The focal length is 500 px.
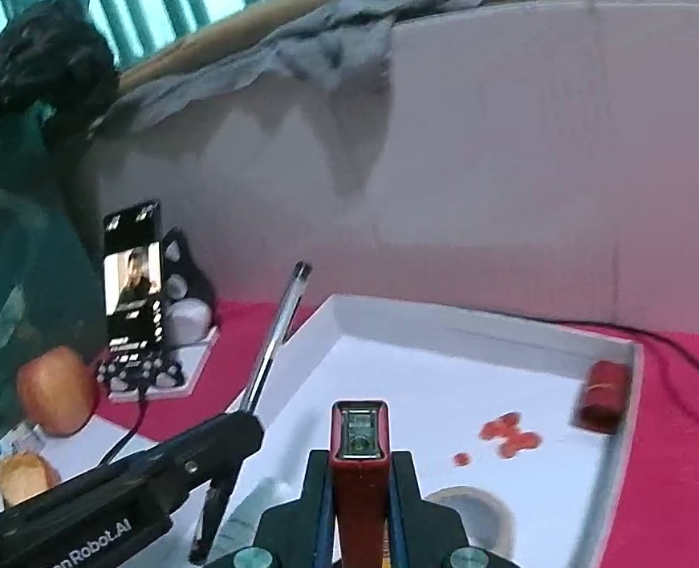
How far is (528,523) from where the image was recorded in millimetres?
243

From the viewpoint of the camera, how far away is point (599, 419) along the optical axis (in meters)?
0.275

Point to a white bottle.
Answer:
[260,504]

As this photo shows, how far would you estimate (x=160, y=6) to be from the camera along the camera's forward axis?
62.3 centimetres

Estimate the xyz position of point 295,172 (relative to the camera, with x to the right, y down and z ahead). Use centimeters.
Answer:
(-4.6, -9.5, 41.4)

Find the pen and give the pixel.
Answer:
[274,339]

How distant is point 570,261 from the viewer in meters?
0.348

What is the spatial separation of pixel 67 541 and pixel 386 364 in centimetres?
30.6

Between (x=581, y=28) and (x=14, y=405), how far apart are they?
613 mm

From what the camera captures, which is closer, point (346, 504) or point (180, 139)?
point (346, 504)

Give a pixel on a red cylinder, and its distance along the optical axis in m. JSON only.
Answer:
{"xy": [603, 395], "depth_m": 0.272}

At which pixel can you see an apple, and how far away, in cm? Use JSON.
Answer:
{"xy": [57, 391], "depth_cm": 40.5}

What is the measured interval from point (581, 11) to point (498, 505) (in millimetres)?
288

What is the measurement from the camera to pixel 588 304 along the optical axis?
0.360 metres

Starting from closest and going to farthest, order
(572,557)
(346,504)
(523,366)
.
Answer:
1. (346,504)
2. (572,557)
3. (523,366)

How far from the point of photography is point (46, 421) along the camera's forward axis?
1.328ft

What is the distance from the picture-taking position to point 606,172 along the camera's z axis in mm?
299

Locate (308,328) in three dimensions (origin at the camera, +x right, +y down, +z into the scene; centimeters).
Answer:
(-3.3, 3.6, 39.6)

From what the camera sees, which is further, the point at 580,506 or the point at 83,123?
the point at 83,123

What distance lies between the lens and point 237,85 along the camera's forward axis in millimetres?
382

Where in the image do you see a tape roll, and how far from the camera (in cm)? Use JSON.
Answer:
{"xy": [481, 512], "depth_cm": 21.4}

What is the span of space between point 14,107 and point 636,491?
602 millimetres
